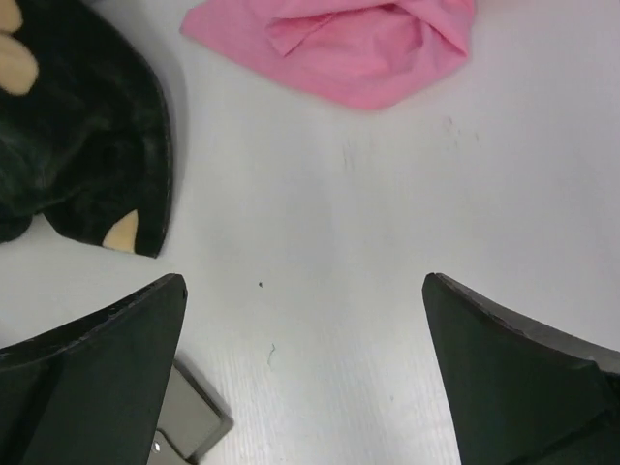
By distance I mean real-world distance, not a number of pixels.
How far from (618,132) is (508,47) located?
0.115 meters

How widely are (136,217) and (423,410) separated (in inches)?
11.79

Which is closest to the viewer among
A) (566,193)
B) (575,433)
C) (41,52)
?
(575,433)

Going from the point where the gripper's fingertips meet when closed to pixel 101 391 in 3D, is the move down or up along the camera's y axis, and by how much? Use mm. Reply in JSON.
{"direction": "down", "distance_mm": 17}

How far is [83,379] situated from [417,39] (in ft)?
1.225

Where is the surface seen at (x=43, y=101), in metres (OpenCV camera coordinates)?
(-0.201, -0.099, 0.312)

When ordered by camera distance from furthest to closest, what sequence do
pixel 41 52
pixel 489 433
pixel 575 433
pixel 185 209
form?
1. pixel 185 209
2. pixel 41 52
3. pixel 489 433
4. pixel 575 433

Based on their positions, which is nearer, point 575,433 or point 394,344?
point 575,433

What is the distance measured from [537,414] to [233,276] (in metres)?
0.315

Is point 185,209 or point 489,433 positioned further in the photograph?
point 185,209

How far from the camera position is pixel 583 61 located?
1.162 feet

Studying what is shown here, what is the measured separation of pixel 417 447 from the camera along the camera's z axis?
329mm

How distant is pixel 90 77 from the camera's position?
34.6 cm

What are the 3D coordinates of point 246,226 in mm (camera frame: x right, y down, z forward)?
(-57, -6, 378)

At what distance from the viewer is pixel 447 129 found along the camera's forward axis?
0.363m

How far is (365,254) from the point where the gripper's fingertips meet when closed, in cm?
21.5

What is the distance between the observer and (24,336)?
1.294ft

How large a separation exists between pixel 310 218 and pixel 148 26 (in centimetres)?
26.3

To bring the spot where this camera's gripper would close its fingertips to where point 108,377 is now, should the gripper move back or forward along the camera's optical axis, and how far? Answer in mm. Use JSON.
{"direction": "back", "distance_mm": 57}

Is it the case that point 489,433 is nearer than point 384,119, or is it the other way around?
point 489,433

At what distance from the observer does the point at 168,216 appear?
15.01 inches

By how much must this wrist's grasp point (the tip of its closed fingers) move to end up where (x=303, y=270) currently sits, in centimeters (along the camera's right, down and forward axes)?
(-0.3, 1.6, 21.5)

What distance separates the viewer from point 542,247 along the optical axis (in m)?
0.338

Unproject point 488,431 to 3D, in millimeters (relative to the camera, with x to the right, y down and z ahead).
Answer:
(42, 47, 98)

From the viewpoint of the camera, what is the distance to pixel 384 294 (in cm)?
35.1

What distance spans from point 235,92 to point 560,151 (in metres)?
0.291

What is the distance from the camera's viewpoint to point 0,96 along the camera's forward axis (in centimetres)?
29.0
